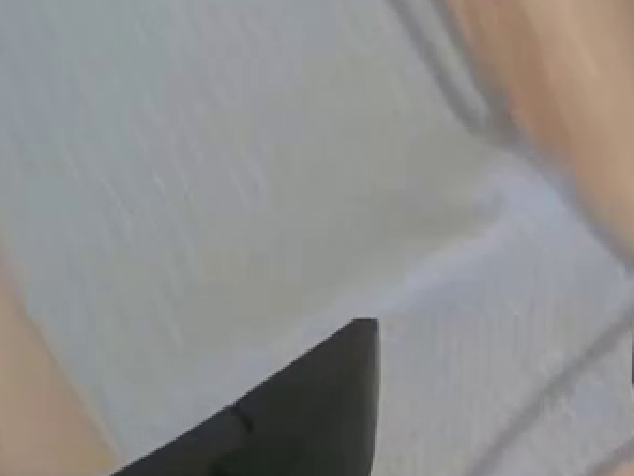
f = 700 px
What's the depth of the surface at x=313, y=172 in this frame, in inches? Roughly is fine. about 10 in
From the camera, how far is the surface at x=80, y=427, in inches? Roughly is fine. about 9 in
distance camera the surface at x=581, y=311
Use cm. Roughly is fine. about 25 cm
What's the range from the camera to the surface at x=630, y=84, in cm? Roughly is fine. about 28 cm
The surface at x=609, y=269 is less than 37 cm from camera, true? yes
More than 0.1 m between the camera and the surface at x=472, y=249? yes
